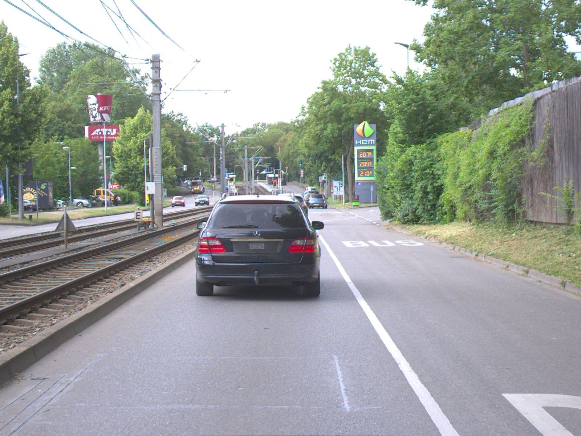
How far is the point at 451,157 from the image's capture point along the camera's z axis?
47639mm

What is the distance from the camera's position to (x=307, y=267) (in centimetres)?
1657

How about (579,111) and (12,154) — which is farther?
(12,154)

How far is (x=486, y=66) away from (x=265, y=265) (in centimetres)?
3587

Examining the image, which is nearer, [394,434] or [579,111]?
[394,434]

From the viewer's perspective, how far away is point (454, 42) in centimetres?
5122

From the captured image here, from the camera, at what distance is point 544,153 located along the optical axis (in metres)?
29.3

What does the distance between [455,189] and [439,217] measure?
2.01 metres

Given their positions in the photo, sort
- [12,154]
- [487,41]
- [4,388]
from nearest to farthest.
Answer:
[4,388] → [487,41] → [12,154]

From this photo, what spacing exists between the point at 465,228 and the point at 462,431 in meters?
32.5

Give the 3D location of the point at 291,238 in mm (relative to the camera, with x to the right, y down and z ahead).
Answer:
(14, 276, 16540)

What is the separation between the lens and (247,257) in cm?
1652

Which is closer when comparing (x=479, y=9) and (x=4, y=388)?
(x=4, y=388)

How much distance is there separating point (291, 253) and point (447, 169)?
3115 cm

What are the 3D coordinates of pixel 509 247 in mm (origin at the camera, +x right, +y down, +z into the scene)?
(4953, 653, 28110)

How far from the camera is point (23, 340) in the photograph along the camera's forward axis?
479 inches

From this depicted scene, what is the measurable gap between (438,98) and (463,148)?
696 centimetres

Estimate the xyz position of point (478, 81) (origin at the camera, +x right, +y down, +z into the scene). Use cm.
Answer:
(727, -524, 4799)

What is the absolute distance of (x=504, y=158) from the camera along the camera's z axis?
111 feet

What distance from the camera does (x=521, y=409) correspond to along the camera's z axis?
28.9 feet

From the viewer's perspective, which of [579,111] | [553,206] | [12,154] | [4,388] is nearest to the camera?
[4,388]

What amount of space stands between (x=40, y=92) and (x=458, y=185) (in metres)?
38.1

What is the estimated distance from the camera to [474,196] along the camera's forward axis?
37.8 meters
